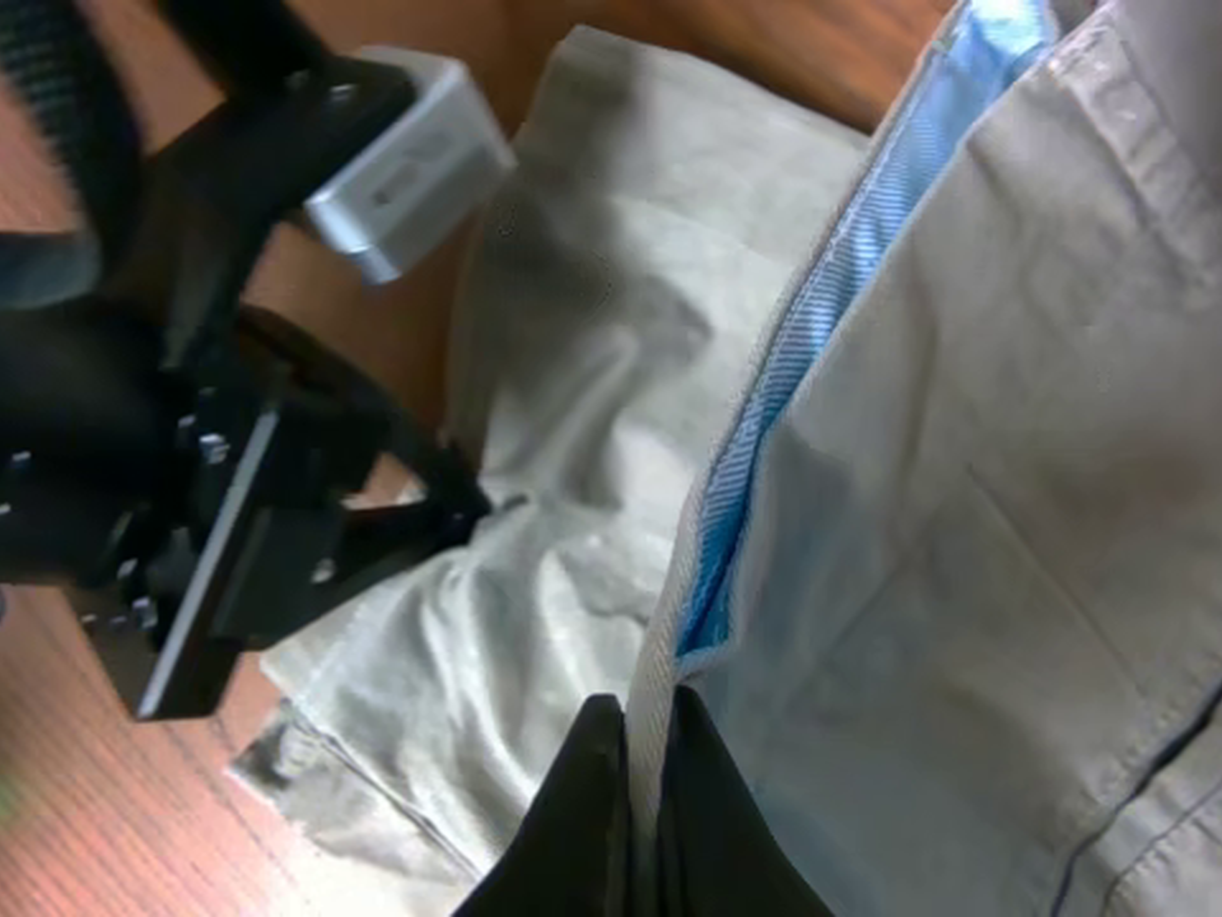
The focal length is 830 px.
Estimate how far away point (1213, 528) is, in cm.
20.9
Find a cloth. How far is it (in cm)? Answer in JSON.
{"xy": [655, 217], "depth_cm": 24.0}
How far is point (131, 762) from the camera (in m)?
0.27
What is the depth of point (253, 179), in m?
0.14
